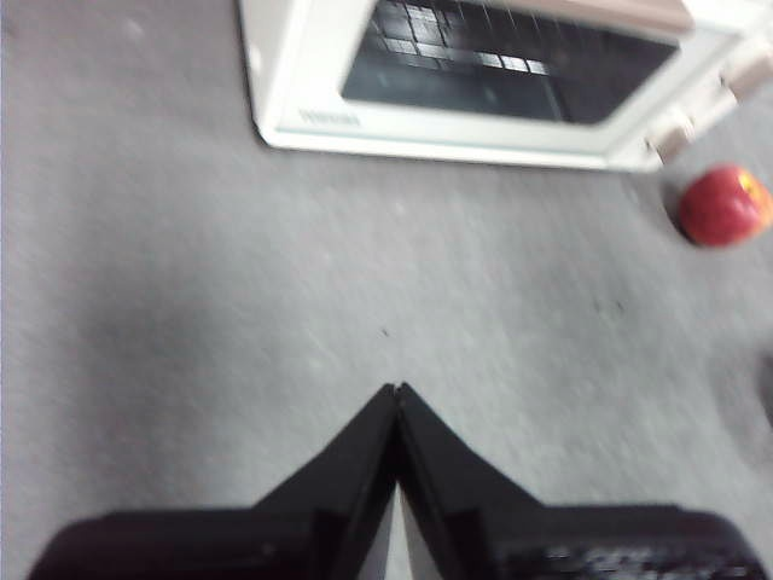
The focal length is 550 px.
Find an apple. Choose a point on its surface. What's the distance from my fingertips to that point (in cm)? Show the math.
Where the fingertips would meet: pixel (400, 422), depth: about 12.3 cm
Apple: pixel (724, 207), depth: about 49.6 cm
Ahead = object depth - fingertip depth = 49.6 - 12.3 = 37.3 cm
Right of the fingertips: about 29.4 cm
Down from the fingertips: about -10.5 cm
Distance = sqrt(ahead^2 + right^2 + down^2) = sqrt(37.3^2 + 29.4^2 + (-10.5)^2) = 48.6 cm
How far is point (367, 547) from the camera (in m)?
0.089
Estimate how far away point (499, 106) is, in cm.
40.0
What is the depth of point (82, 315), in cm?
30.9
